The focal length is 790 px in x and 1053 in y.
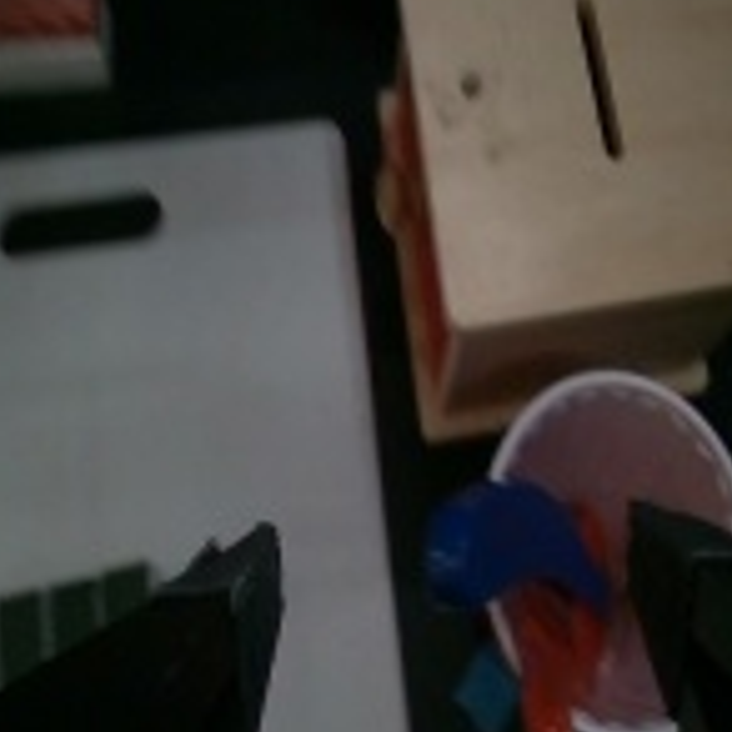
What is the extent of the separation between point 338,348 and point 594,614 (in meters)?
0.162

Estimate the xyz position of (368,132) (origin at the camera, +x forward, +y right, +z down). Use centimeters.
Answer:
(44.9, 0.2, -9.6)

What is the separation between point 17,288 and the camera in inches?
16.36

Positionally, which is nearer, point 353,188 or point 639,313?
point 639,313

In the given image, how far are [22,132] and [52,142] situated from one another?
1.7 cm

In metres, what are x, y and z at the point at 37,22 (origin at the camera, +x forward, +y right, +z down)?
(0.430, -0.170, -0.132)

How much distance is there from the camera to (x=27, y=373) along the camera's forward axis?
402mm

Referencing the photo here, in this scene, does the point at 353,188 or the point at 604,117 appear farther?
the point at 353,188

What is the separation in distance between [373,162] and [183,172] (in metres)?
0.103

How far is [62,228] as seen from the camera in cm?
42.6

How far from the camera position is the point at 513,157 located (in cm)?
33.8

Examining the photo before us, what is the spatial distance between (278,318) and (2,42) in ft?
0.588

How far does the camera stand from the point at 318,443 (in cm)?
39.5

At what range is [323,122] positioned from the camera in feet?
1.473

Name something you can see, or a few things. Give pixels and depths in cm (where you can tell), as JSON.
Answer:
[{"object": "blue knife", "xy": [498, 564], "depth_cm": 25.1}, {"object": "cup", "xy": [619, 574]}]

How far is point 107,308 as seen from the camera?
1.356 feet

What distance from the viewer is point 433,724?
0.356 meters
